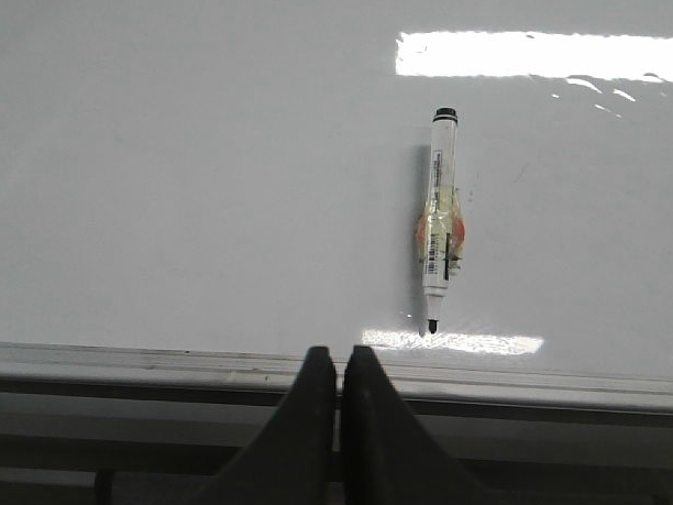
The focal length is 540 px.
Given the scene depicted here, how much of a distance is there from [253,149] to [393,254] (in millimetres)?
112

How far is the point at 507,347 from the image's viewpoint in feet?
1.073

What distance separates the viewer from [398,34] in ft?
1.212

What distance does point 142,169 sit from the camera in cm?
34.2

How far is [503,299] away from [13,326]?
28.8 centimetres

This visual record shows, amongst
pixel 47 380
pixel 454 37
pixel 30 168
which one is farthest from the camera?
pixel 454 37

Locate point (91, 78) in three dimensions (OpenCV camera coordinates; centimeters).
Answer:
(-16.0, -11.4, 35.5)

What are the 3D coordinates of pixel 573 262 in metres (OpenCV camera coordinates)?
(0.148, 0.006, 0.339)

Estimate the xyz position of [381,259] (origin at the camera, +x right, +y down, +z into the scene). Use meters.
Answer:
(0.028, 0.004, 0.335)

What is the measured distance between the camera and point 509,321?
1.083 feet

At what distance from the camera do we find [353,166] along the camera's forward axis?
347 millimetres

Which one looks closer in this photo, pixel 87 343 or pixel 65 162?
pixel 87 343

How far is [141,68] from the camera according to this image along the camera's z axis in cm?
35.8

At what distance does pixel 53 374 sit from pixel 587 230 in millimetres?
329

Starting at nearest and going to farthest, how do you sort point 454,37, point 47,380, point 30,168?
point 47,380, point 30,168, point 454,37

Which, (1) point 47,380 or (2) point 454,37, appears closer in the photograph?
(1) point 47,380

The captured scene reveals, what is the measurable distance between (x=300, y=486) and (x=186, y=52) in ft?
1.145

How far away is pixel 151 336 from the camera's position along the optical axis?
1.054 ft

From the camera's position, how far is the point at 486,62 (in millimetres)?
367

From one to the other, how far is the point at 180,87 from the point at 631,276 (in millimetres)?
311

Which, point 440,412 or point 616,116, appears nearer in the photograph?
point 440,412

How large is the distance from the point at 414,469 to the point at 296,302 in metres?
0.258

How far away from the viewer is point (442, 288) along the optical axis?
12.29 inches
